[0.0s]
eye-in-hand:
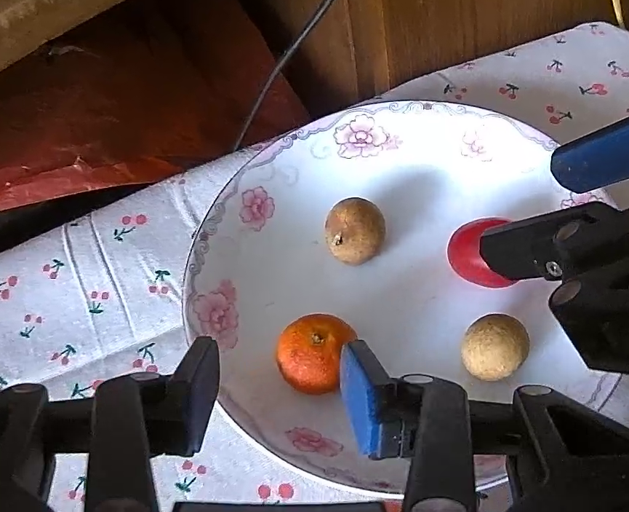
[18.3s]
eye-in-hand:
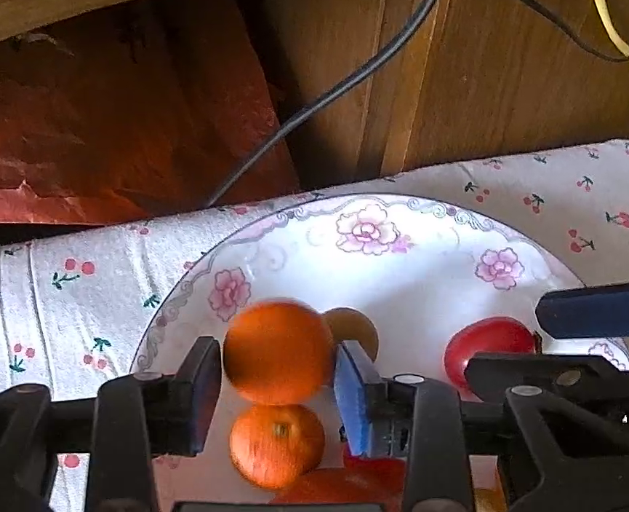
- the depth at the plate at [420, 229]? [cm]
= 22.2
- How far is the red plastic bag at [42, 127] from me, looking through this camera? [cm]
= 21.7
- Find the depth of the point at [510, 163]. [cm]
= 27.0
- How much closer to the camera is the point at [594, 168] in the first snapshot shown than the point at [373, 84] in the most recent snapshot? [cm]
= 10.5
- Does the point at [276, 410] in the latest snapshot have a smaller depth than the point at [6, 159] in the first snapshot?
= yep
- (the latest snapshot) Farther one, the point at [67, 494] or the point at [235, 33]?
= point at [235, 33]
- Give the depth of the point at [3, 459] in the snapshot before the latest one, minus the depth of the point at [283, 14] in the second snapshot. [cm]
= -27.9
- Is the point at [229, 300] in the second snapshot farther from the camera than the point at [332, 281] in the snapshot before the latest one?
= nope
